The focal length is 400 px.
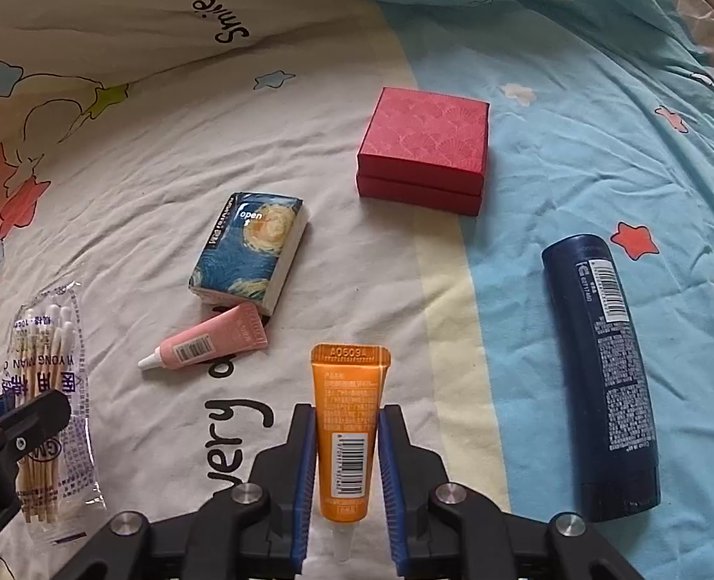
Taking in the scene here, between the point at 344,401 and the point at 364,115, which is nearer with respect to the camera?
the point at 344,401

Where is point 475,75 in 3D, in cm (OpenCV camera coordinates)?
(9.5, -17.3, 27.5)

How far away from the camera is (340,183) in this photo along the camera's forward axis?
0.236 metres

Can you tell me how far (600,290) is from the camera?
0.521ft

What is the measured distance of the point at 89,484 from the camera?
13.5 cm

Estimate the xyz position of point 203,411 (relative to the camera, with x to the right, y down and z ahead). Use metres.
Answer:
(-0.077, 0.060, 0.182)

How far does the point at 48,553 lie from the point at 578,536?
0.907 ft

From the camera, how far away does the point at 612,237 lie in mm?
202

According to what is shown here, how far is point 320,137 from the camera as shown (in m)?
0.257

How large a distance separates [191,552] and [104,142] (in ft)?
1.236

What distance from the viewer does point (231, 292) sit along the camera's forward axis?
18.6cm

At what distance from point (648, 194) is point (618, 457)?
7.23 inches

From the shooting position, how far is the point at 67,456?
0.433 feet

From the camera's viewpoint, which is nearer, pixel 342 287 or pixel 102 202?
pixel 342 287

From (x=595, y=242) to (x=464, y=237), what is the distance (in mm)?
71

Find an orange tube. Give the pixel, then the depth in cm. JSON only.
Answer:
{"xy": [349, 419], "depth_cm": 11.3}

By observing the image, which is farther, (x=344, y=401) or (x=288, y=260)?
(x=288, y=260)

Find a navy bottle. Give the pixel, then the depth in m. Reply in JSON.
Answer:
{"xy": [603, 380], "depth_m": 0.144}

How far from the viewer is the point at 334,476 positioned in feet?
0.364
